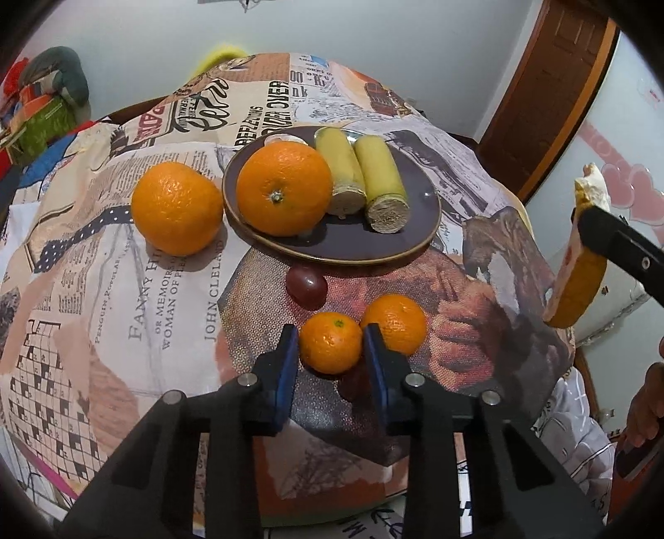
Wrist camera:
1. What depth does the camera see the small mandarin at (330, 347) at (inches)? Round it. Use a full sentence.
The small mandarin at (330, 347) has a depth from the camera of 4 in.
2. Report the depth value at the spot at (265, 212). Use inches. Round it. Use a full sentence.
The scene depth at the spot at (265, 212) is 6 in.
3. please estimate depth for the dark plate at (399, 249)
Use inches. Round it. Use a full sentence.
The dark plate at (399, 249) lies at roughly 7 in from the camera.
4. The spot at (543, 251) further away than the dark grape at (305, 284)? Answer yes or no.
yes
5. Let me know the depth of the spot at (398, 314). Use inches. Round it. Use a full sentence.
The spot at (398, 314) lies at roughly 5 in from the camera.
